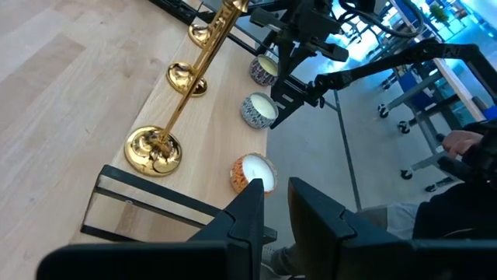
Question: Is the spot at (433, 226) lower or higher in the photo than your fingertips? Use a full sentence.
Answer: In the photo, the spot at (433, 226) appears lower than the fingertips.

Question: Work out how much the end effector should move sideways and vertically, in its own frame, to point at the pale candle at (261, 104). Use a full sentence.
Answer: To center the pale candle at (261, 104) on the tool axis, the gripper moves 0.7 centimetres to the right and 3.0 centimetres down.

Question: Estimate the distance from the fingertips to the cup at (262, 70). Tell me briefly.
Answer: Distance from the fingertips to the cup at (262, 70): 42.1 centimetres.

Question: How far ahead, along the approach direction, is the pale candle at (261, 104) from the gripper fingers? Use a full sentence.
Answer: Moving straight along its axis, the tool tip reaches the level of the pale candle at (261, 104) after 32.8 centimetres.

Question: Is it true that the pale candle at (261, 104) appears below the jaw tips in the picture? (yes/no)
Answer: No.

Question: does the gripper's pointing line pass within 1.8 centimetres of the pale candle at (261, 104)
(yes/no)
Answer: no

